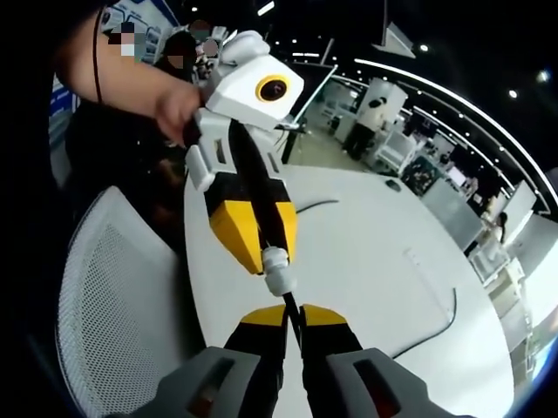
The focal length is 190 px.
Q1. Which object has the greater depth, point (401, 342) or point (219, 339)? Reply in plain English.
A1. Point (401, 342) is further.

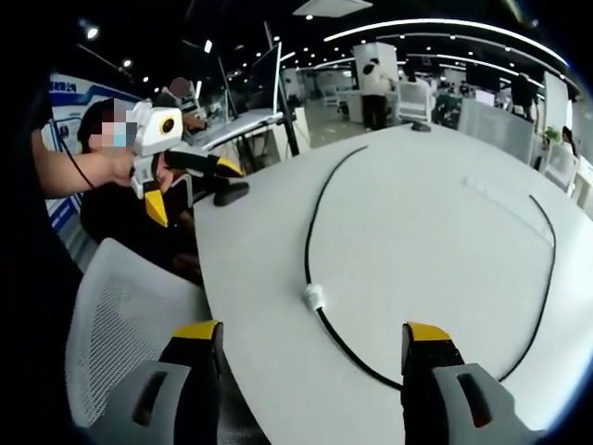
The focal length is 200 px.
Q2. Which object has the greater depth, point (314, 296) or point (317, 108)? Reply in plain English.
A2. Point (317, 108) is further.

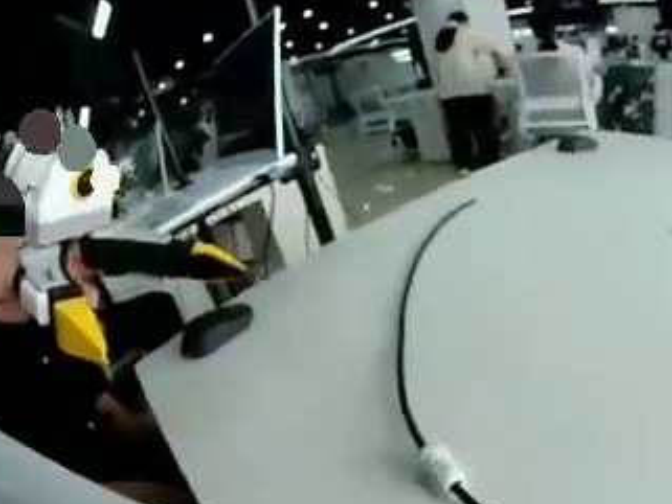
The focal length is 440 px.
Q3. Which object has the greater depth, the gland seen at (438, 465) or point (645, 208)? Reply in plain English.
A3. Point (645, 208) is further.

